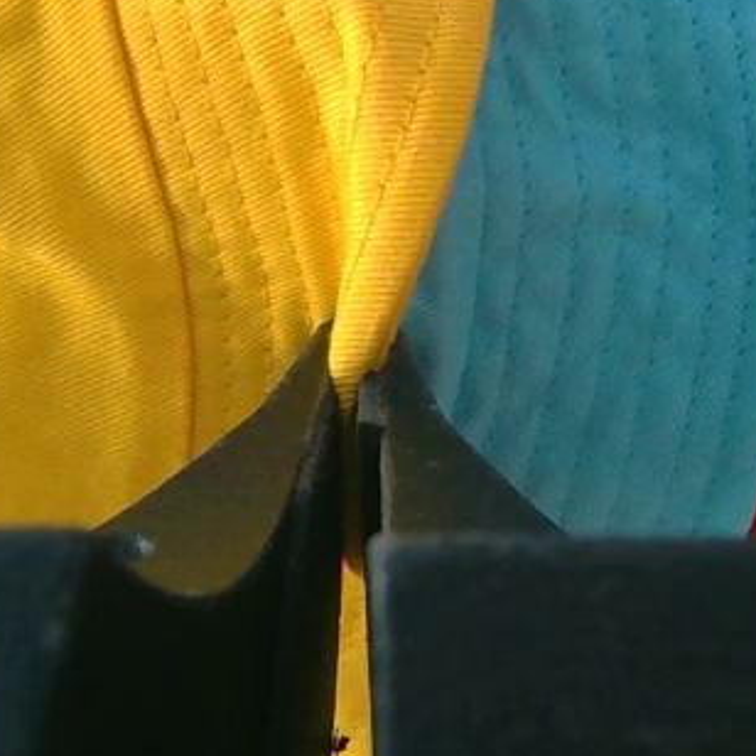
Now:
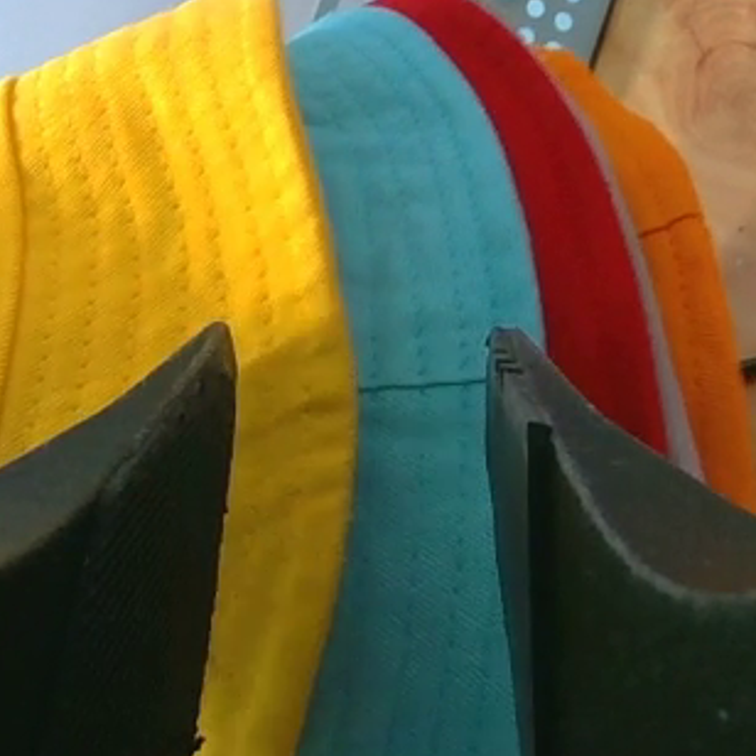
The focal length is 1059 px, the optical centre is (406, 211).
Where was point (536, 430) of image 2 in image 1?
on the gripper
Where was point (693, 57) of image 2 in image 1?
hidden
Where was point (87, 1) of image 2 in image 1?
hidden
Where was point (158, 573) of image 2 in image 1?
on the gripper
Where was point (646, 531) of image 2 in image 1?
on the gripper
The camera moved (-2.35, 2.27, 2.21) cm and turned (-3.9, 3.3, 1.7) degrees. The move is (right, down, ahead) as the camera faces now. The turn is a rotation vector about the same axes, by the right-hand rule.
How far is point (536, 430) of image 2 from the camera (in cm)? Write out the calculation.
Same point in image 1: it moves with the camera, so can't triangulate
Estimated depth ≈ 10.2 cm
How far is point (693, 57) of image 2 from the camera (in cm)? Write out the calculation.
Same point in image 1: hidden, so can't triangulate
Estimated depth ≈ 42.6 cm
